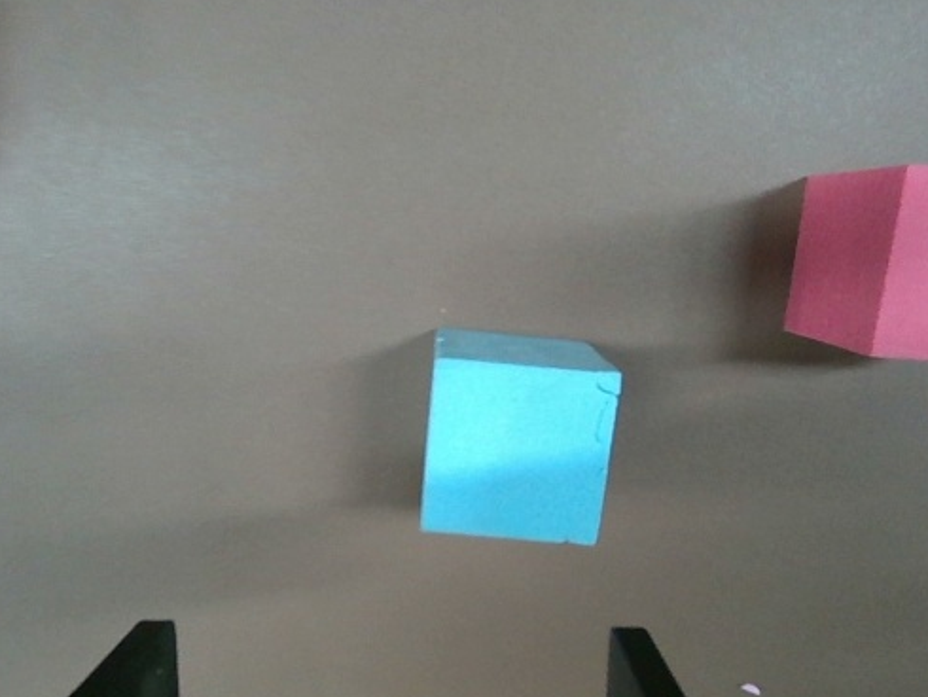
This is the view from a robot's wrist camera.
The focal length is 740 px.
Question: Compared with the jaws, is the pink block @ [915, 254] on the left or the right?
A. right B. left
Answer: A

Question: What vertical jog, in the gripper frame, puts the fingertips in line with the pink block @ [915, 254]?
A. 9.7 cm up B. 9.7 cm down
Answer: A

